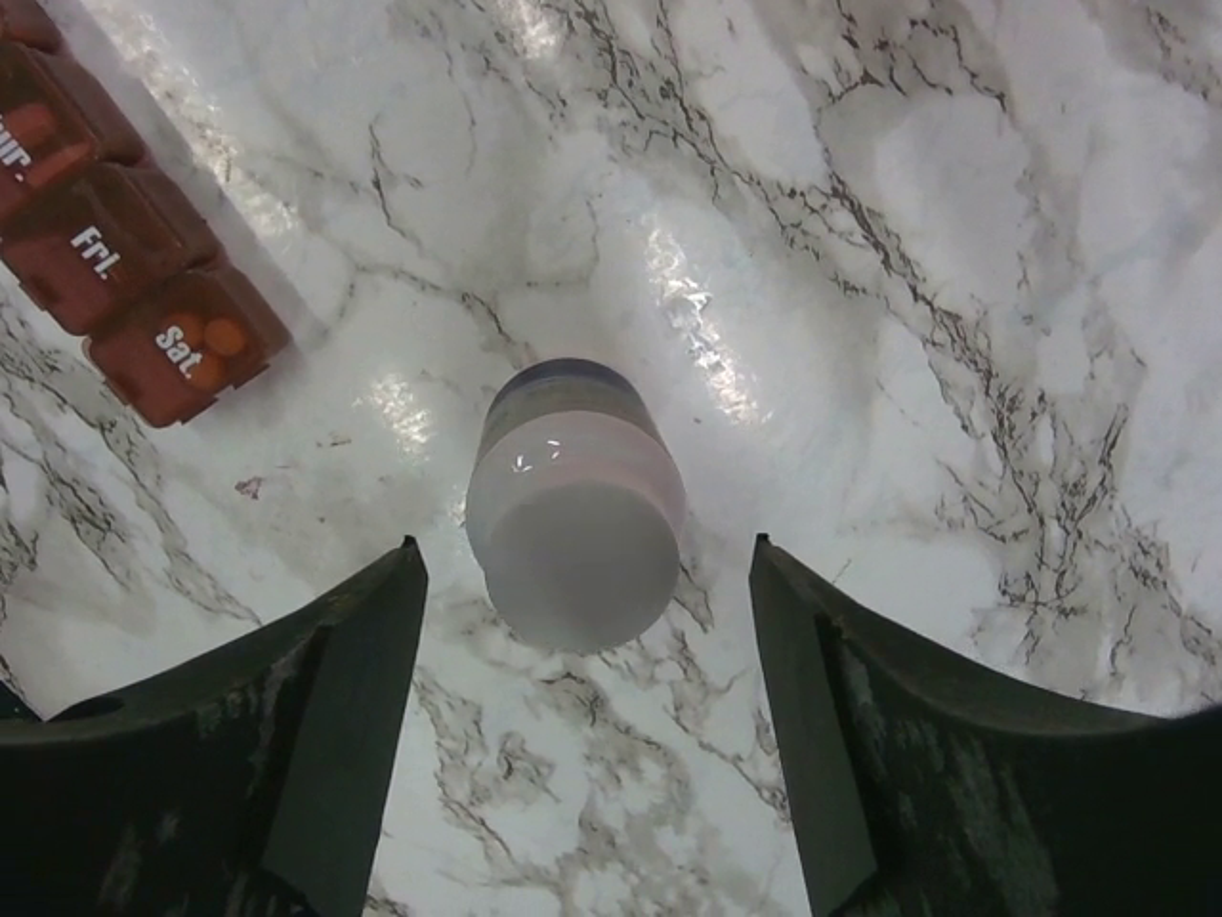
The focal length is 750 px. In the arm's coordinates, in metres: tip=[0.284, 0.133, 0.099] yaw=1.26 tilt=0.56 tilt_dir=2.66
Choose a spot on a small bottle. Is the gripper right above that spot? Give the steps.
Small bottle: at (575, 497)
Where the gripper would land: (585, 561)
Error right in the image ≈ -0.001 m
Error up in the image ≈ 0.014 m
Image right, in the arm's axes = (cos(yaw), sin(yaw)) = (cos(1.26), sin(1.26)) = (0.306, 0.952)
Image up, in the arm's axes = (-sin(yaw), cos(yaw)) = (-0.952, 0.306)
Move = error right × image right + error up × image up = -0.001 × (0.306, 0.952) + 0.014 × (-0.952, 0.306) = (-0.014, 0.003) m
New position = tip + move = (0.284, 0.133) + (-0.014, 0.003) = (0.270, 0.136) m
Distance to move = √((-0.014)² + 0.003²) = 0.014 m
Lined up (within 0.02 m)? 0.014 < 0.02, so yes
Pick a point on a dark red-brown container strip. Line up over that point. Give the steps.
Dark red-brown container strip: at (205, 333)
Where the gripper would land: (585, 561)
Error right in the image ≈ -0.090 m
Error up in the image ≈ 0.038 m
Image right, in the arm's axes = (cos(yaw), sin(yaw)) = (cos(1.26), sin(1.26)) = (0.306, 0.952)
Image up, in the arm's axes = (-sin(yaw), cos(yaw)) = (-0.952, 0.306)
Move = error right × image right + error up × image up = -0.090 × (0.306, 0.952) + 0.038 × (-0.952, 0.306) = (-0.064, -0.074) m
New position = tip + move = (0.284, 0.133) + (-0.064, -0.074) = (0.220, 0.059) m
Distance to move = √((-0.064)² + (-0.074)²) = 0.098 m
Lined up before moving (within 0.02 m)? 0.098 ≥ 0.02, so no
